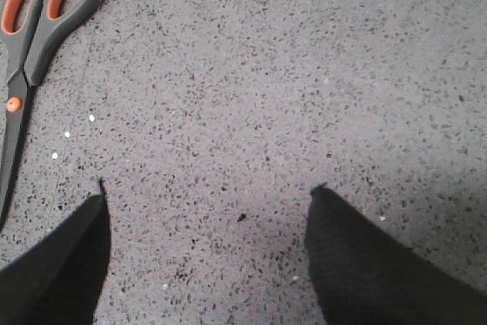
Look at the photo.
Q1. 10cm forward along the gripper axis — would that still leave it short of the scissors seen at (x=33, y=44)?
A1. yes

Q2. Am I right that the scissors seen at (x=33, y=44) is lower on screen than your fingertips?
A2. no

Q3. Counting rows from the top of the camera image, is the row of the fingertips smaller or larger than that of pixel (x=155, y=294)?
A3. smaller

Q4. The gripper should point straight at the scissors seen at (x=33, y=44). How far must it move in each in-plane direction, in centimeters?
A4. left: 12.1cm / up: 0.8cm

